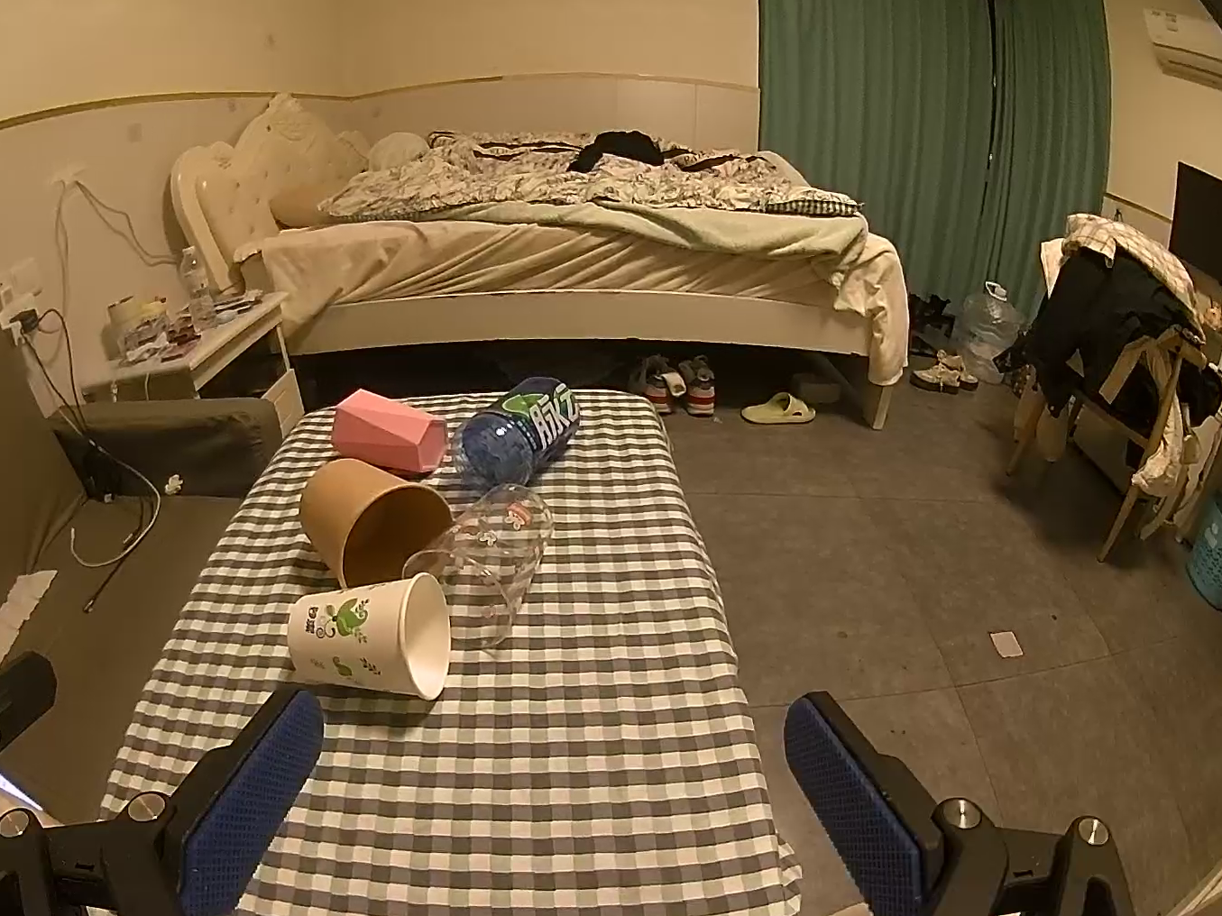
Q1. Let's figure out how wide the blue plastic bottle is. Answer in millimetres. Just the number.
A1. 66

Q2. What's the end-to-end length of the blue plastic bottle in millimetres? Just the number.
A2. 120

Q3. Which object has the greater depth, the blue plastic bottle or the checked table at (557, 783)?
A3. blue plastic bottle

Q4. the depth at the pink cup in millimetres? Just the number.
A4. 458

